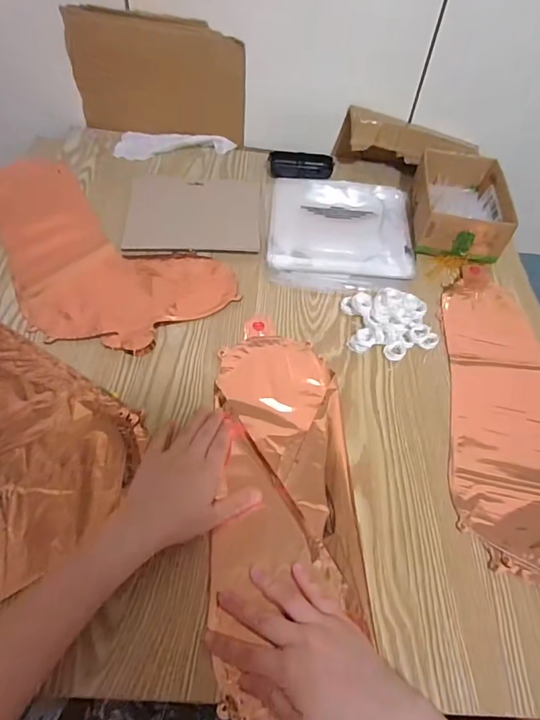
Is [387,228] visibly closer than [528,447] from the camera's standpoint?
No

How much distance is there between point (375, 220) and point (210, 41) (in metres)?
0.39

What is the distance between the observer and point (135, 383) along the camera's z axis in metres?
0.51

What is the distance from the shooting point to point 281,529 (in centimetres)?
41.4

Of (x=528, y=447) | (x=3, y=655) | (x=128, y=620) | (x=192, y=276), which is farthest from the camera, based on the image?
(x=192, y=276)

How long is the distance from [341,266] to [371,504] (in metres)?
0.35

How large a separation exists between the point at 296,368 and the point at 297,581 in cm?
22.8

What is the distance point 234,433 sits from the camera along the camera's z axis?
0.46m

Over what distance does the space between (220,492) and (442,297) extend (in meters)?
0.41

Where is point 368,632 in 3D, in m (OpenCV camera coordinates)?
(0.083, 0.228, 0.369)

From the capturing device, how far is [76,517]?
417 mm

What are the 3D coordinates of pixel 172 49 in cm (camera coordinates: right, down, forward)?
(-15.9, -50.6, 71.8)

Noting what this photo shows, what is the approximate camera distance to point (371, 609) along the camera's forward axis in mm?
382

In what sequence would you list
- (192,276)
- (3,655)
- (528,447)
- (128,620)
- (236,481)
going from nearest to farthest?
1. (3,655)
2. (128,620)
3. (236,481)
4. (528,447)
5. (192,276)

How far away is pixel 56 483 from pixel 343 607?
292 millimetres

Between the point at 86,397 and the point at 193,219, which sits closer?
the point at 86,397

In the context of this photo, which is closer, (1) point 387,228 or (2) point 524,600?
(2) point 524,600

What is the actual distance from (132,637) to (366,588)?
20.1 cm

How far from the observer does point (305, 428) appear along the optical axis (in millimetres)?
476

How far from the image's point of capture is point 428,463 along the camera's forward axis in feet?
1.53

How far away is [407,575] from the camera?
40.2 centimetres

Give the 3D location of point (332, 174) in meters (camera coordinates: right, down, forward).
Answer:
(0.110, -0.322, 0.757)

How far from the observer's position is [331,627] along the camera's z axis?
35.0cm
